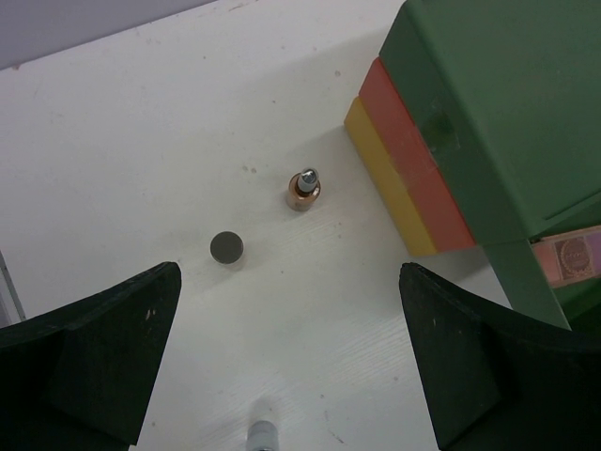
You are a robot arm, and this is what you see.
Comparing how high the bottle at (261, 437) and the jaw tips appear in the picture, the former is lower.
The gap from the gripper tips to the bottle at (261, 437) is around 30.5cm.
